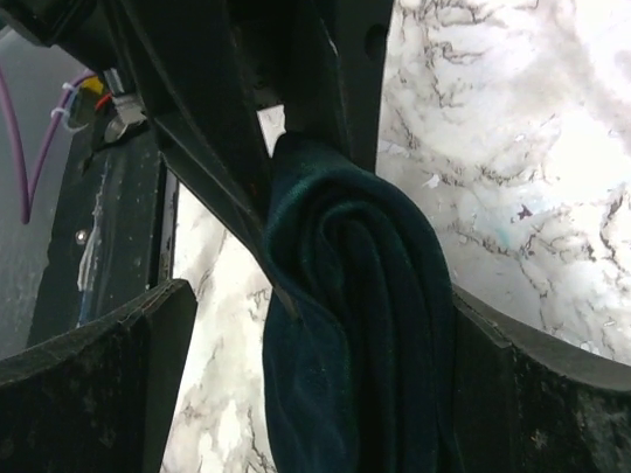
Of pixel (561, 282) and pixel (78, 293), the one with the larger depth is pixel (78, 293).
Of pixel (144, 2) and pixel (321, 384), the one with the larger depth is pixel (321, 384).
Of pixel (145, 425) and pixel (518, 238), the one with the larger depth is pixel (518, 238).
The depth of pixel (492, 454) is 0.092m.
Measured in 3D, the distance from pixel (145, 425) to pixel (78, 293) is 0.268m.
distance from pixel (144, 2) to pixel (321, 384) is roughly 0.096m
